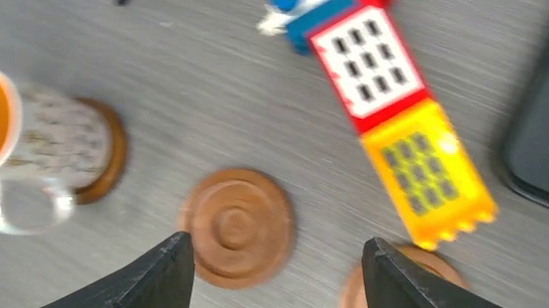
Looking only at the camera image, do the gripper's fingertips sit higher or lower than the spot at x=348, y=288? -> In the camera image, the gripper's fingertips appear higher than the spot at x=348, y=288.
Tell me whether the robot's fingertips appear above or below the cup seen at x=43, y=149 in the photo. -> In the photo, the robot's fingertips are below the cup seen at x=43, y=149.
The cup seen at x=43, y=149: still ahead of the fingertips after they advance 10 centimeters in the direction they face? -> Yes
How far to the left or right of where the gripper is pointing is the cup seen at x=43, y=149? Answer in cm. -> Probably 18.8 centimeters left.
